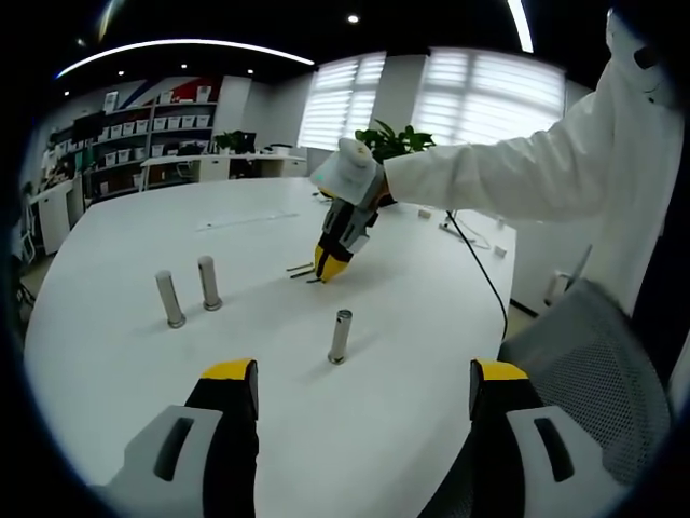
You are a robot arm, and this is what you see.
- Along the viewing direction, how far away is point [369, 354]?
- 9.5 inches.
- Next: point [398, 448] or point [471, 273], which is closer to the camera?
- Point [398, 448].
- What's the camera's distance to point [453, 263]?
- 21.3 inches.
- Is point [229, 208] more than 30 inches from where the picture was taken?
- No.
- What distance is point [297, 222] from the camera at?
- 22.1 inches.
